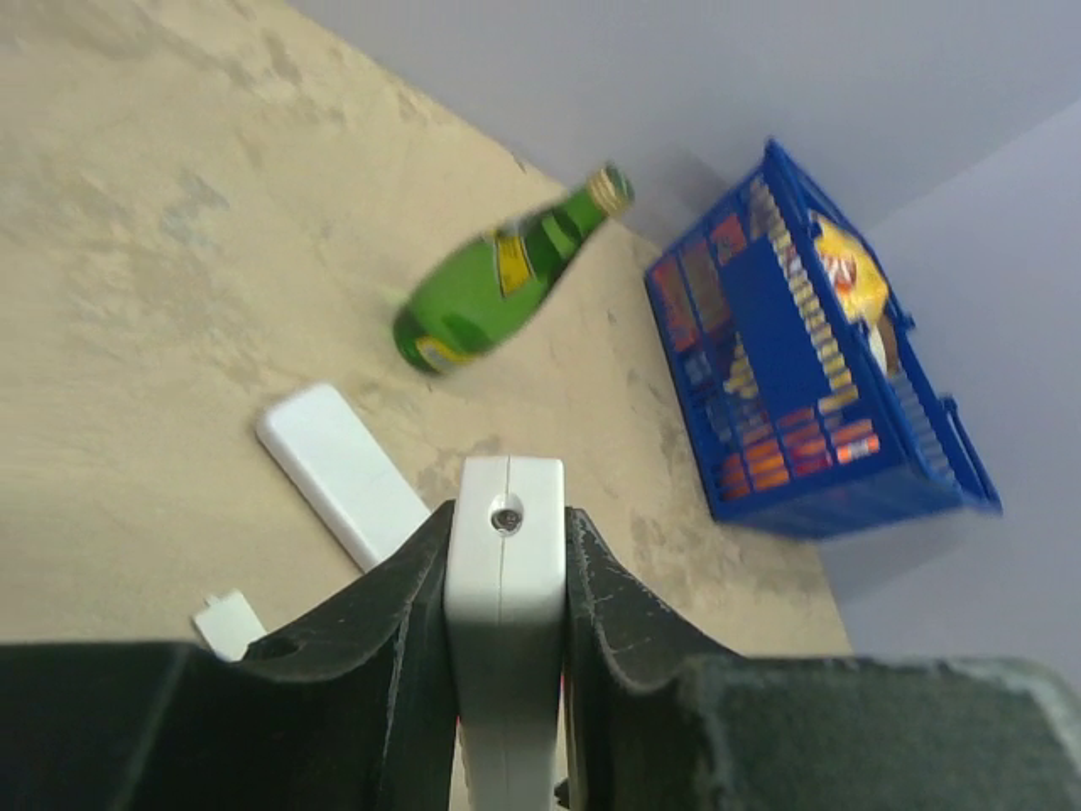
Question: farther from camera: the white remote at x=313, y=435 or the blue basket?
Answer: The blue basket

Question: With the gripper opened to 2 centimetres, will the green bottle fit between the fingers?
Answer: Nope

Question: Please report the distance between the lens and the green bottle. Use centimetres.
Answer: 40.5 centimetres

